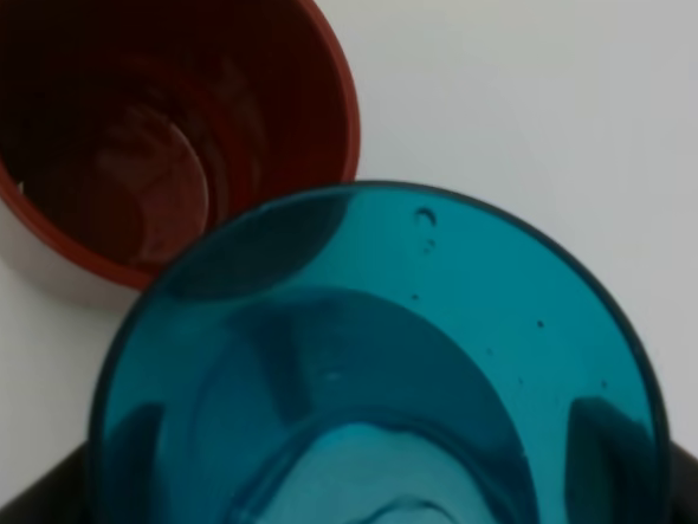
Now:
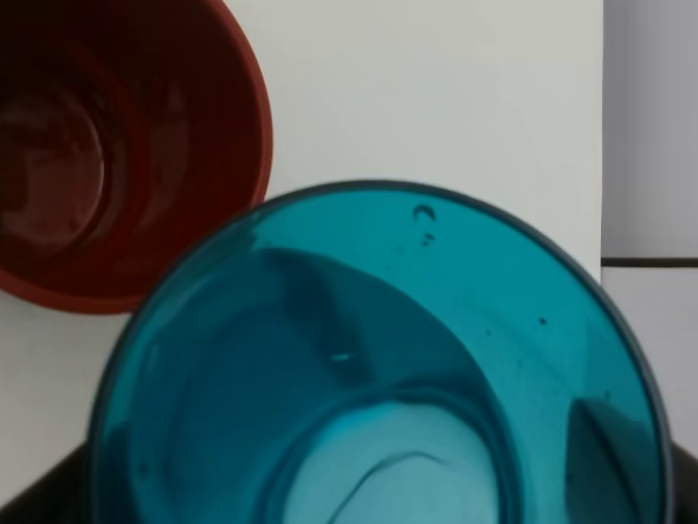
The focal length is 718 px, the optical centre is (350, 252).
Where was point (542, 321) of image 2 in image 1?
moved
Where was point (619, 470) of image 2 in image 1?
on the gripper
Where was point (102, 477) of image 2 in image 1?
on the gripper
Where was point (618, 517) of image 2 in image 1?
on the gripper
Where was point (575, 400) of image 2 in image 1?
on the gripper
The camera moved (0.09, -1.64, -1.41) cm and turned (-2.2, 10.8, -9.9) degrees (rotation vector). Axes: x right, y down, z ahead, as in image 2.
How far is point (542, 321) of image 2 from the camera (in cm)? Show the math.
Match in image 1: it moved, so can't triangulate
Depth by eye ≈ 12.1 cm
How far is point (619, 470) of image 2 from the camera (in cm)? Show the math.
Match in image 1: it moves with the camera, so can't triangulate
Depth by eye ≈ 9.8 cm
